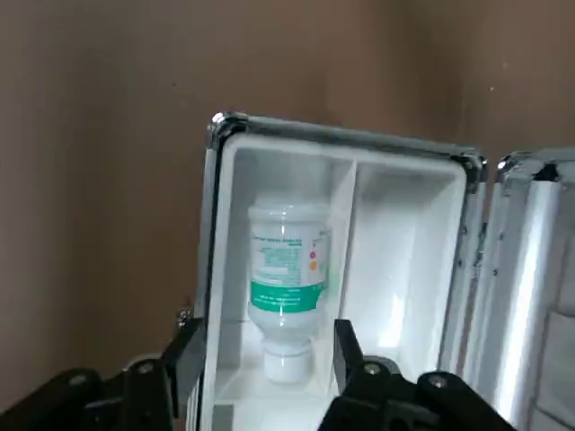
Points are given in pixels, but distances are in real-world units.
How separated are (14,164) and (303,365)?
0.25 meters

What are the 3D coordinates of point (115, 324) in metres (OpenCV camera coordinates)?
(-0.142, 0.085, 0.284)

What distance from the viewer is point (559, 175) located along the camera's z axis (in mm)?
193

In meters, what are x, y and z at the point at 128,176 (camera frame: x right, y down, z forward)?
(-0.125, -0.035, 0.272)

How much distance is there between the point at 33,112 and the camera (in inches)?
9.97

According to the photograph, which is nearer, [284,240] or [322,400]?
[284,240]

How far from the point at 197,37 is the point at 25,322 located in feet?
0.85

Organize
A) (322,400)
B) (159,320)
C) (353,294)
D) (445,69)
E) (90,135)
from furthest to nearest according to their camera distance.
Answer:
(445,69) → (159,320) → (90,135) → (353,294) → (322,400)

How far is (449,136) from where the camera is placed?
1.059 ft

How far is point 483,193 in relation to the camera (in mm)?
202

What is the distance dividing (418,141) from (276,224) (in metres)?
0.09

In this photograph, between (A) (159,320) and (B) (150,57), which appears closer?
(B) (150,57)

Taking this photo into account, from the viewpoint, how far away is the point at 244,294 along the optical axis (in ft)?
0.71

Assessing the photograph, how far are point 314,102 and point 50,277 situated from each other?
0.25m

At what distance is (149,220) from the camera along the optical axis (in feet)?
0.92

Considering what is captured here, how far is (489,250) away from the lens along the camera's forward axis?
0.20m

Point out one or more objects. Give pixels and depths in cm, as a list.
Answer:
- white plastic hydrogen peroxide bottle (287, 291): 18.2 cm

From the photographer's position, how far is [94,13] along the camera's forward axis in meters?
0.25
